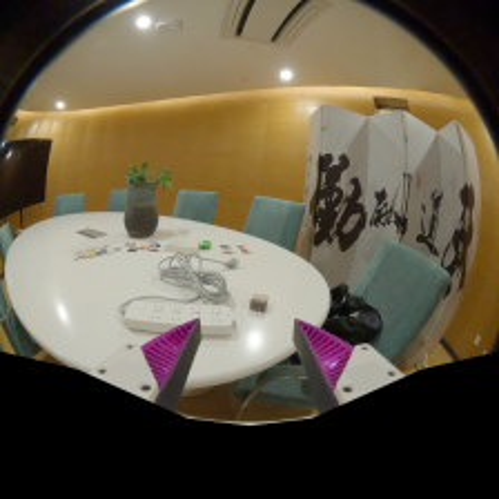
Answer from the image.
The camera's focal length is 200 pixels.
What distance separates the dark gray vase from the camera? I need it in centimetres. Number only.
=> 85.3
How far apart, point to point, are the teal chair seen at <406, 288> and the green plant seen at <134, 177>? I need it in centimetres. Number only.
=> 123.8
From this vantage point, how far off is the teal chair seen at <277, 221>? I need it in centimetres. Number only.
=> 143.5
